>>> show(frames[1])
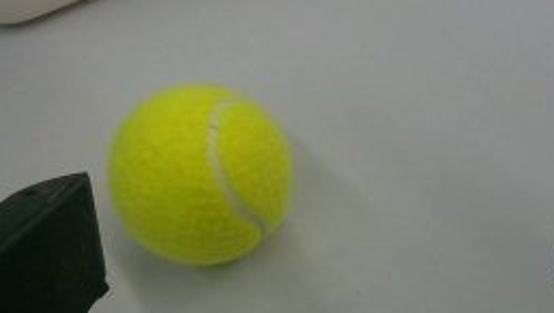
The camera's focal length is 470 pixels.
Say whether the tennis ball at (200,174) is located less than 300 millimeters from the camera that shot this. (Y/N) Y
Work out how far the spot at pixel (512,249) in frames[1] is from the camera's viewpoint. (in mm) 186 millimeters
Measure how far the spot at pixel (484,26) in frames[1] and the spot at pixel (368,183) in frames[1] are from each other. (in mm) 145 millimeters
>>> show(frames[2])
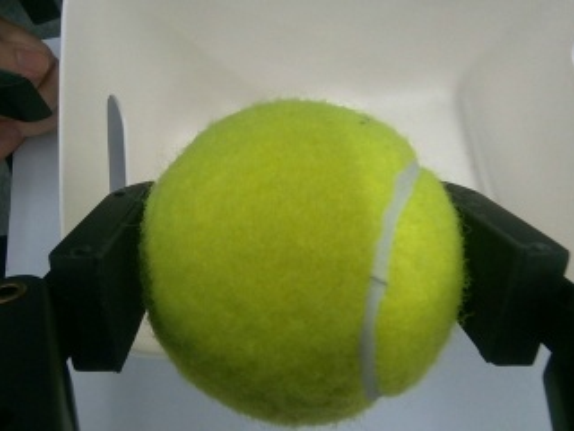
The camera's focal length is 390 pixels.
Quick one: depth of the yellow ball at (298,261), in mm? 64 millimeters
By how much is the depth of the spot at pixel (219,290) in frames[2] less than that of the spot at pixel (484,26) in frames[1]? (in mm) 222 millimeters
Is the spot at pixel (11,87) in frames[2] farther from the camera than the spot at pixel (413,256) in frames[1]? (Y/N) N
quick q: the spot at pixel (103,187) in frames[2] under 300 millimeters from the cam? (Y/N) Y
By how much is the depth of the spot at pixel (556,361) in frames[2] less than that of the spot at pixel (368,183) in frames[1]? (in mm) 141 millimeters
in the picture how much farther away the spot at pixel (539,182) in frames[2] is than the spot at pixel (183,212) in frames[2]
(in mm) 185 millimeters
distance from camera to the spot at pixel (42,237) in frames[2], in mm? 284 millimeters
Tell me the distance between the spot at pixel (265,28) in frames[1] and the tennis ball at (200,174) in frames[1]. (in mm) 173 millimeters
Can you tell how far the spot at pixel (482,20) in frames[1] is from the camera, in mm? 292 millimeters
